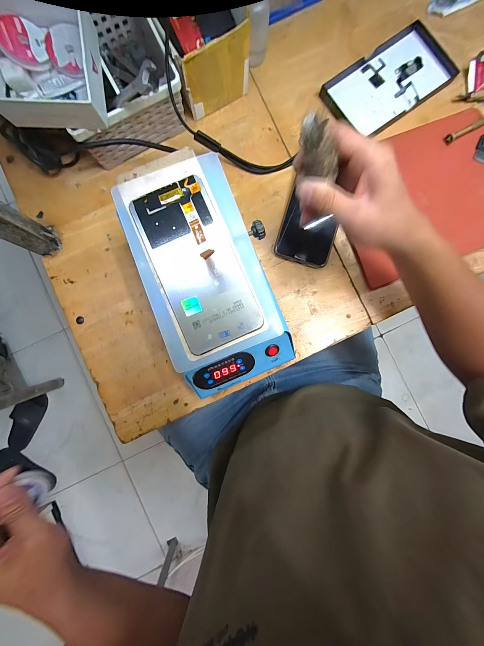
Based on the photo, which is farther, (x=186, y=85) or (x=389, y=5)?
(x=389, y=5)

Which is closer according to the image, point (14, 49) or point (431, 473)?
point (431, 473)

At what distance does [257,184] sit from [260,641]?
0.471 meters

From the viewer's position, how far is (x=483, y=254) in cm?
37.1

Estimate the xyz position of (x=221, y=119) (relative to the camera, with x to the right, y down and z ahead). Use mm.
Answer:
(-30, -301, 378)

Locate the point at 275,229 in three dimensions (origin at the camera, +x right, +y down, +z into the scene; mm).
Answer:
(49, -138, 375)

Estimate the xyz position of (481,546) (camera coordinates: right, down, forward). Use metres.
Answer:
(0.152, 0.142, 0.162)

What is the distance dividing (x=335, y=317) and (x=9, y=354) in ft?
4.240

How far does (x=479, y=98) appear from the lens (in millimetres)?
369

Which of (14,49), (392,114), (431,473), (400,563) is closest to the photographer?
(400,563)

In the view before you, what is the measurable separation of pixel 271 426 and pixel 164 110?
45.5 centimetres

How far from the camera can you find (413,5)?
380 millimetres

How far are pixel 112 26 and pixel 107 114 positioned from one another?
0.145 m

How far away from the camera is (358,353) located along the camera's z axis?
0.537 m

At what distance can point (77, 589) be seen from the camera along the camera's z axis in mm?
259

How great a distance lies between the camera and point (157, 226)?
235mm

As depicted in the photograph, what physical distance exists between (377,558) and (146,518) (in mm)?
1111

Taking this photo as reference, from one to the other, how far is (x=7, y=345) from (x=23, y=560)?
115.6 cm

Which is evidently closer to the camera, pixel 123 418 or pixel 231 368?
pixel 231 368

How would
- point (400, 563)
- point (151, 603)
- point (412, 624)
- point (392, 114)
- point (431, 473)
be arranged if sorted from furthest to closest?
point (392, 114) > point (151, 603) > point (431, 473) > point (400, 563) > point (412, 624)

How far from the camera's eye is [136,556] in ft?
3.125

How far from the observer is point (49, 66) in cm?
27.4

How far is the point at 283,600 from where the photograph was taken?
0.189 meters
